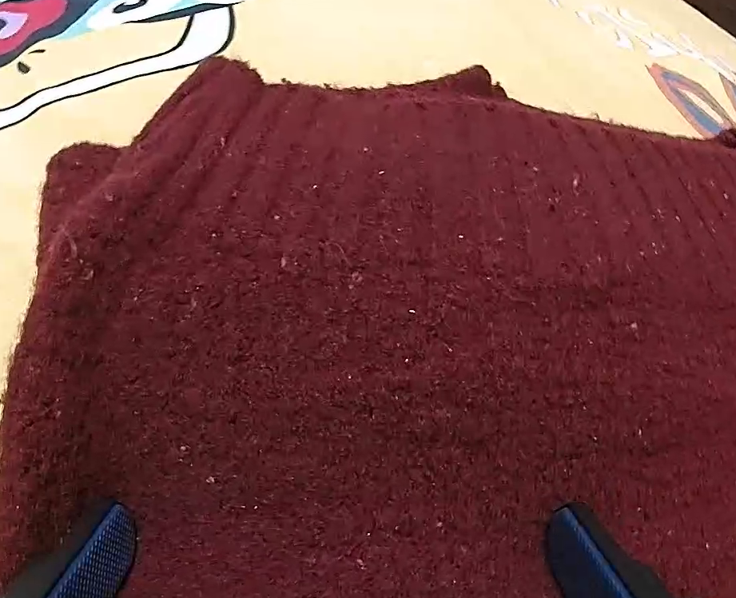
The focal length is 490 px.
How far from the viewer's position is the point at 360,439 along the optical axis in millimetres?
104

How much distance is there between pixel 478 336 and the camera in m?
0.118

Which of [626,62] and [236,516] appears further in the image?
[626,62]

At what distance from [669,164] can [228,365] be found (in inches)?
7.39

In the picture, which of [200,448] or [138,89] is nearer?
[200,448]

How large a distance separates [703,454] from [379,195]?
0.119 metres

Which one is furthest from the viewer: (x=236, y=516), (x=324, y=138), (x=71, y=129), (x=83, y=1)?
(x=83, y=1)

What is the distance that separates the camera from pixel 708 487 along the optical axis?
4.05 inches

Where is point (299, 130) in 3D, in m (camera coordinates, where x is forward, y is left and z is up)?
(0.158, 0.022, 0.057)

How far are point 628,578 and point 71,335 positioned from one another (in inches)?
5.31

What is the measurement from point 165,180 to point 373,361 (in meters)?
0.083

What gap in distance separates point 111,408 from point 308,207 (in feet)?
0.246

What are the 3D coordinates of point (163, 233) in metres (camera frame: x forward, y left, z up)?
(0.128, 0.056, 0.020)

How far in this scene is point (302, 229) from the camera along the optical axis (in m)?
0.132

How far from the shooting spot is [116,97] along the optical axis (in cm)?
22.7

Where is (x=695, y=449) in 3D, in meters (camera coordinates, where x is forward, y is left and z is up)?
(0.109, -0.091, -0.038)

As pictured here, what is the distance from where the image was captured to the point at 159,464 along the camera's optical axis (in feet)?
0.322

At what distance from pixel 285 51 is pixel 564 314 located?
220 millimetres

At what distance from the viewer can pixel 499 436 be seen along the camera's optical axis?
0.350 feet

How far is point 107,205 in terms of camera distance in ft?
0.407

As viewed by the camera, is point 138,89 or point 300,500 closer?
point 300,500

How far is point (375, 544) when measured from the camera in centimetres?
9.2

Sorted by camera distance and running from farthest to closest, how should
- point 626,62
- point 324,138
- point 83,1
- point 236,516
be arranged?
point 83,1
point 626,62
point 324,138
point 236,516
